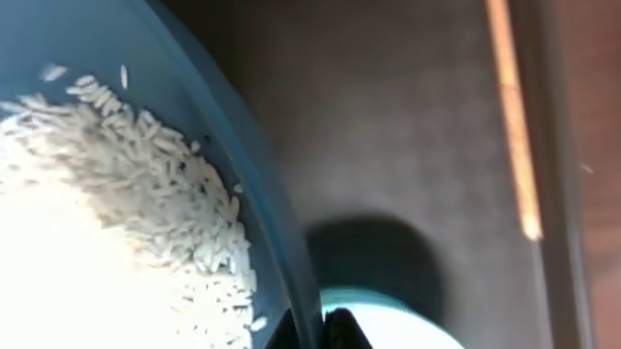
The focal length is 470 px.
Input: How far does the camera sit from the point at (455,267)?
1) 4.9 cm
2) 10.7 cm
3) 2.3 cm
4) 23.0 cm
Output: 4)
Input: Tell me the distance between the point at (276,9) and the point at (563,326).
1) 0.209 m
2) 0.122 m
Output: 1)
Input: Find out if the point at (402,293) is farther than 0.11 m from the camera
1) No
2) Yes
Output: 2)
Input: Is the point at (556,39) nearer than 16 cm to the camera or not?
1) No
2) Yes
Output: 1)
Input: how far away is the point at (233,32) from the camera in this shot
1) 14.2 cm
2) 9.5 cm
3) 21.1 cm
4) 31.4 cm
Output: 3)
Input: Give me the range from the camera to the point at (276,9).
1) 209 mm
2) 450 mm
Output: 1)
